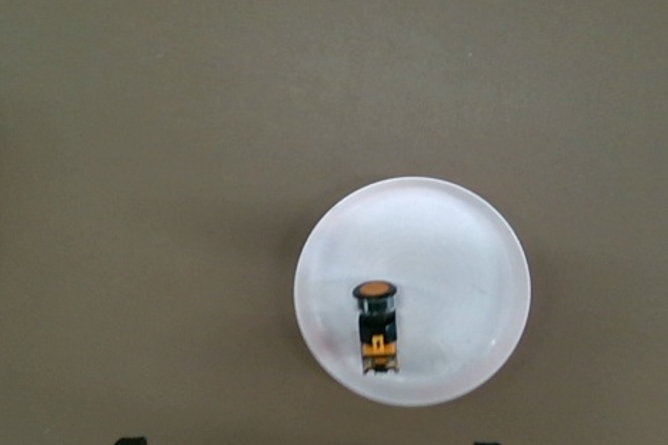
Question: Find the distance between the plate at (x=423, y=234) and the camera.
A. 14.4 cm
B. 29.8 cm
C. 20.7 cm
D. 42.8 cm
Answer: D. 42.8 cm

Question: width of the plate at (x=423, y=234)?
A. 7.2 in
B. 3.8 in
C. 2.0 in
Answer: A. 7.2 in

